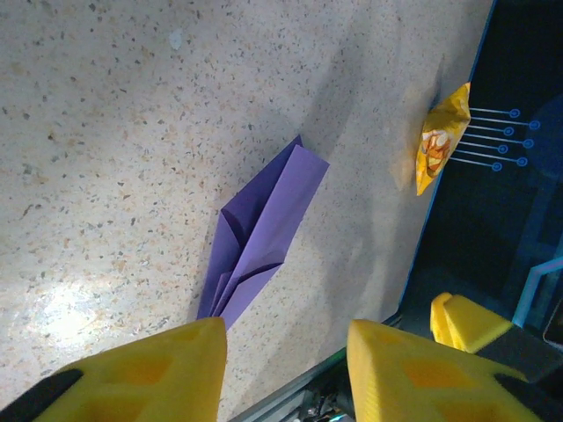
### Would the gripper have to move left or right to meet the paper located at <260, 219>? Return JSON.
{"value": "left"}

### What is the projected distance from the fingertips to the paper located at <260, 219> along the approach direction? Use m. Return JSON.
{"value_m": 0.152}

